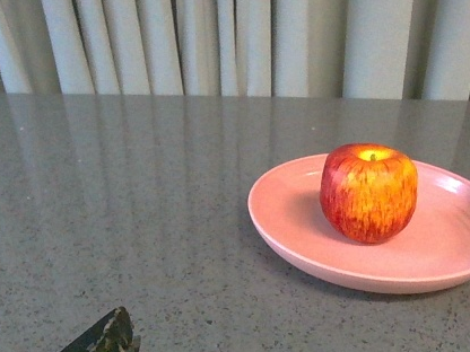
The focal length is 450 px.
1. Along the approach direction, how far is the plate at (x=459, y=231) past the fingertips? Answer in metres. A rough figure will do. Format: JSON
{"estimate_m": 0.22}
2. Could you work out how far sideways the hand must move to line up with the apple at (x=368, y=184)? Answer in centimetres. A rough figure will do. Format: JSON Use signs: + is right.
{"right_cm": 6}
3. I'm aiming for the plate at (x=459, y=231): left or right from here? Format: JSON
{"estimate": "right"}
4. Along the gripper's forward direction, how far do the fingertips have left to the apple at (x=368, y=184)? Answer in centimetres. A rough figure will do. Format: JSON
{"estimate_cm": 19}
